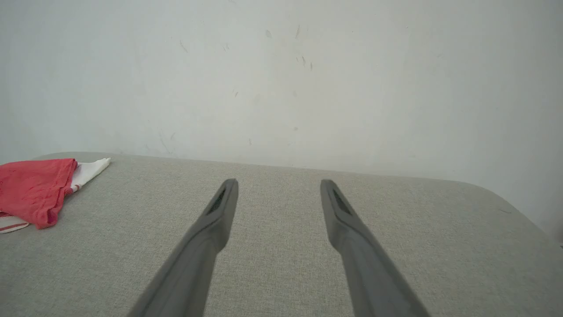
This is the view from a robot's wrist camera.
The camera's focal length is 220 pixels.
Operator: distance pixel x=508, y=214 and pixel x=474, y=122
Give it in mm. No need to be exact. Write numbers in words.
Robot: two hundred thirty-three millimetres
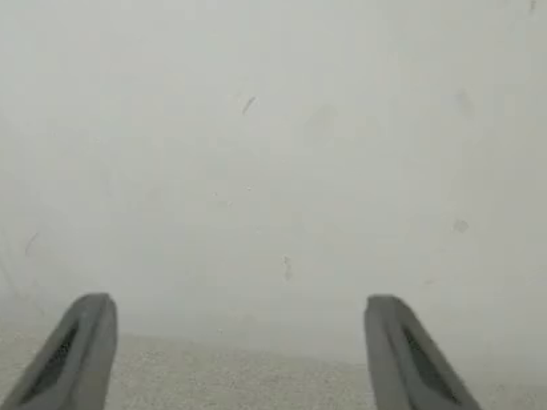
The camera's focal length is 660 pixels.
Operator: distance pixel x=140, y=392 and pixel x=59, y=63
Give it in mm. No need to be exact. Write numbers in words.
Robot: two hundred seventy-two millimetres
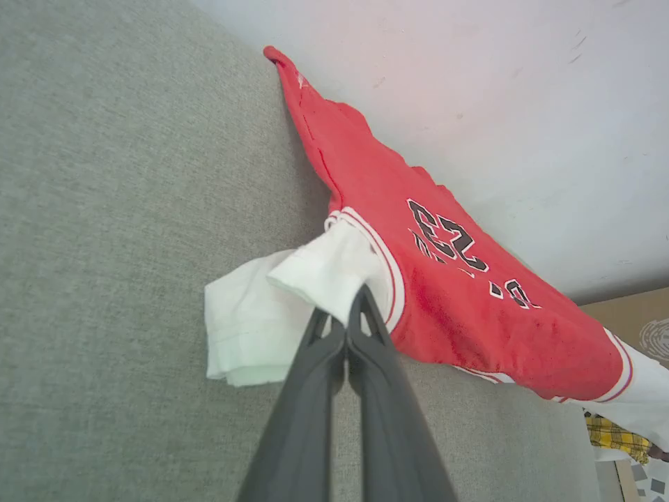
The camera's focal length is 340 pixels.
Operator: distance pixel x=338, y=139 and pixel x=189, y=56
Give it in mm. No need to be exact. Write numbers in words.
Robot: one hundred fifteen millimetres
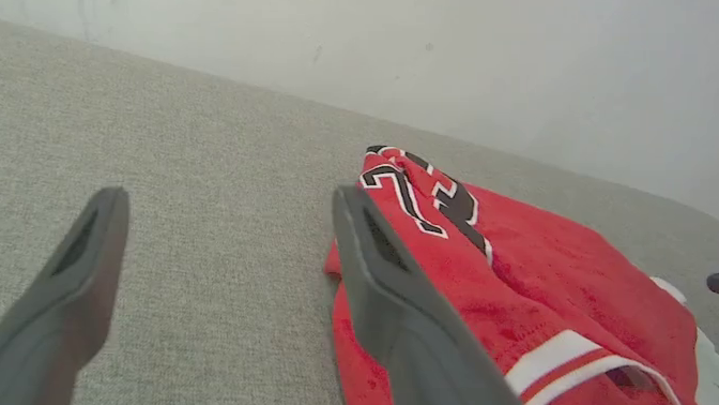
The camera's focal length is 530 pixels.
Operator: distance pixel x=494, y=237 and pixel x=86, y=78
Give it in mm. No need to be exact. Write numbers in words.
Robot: two hundred sixty-eight millimetres
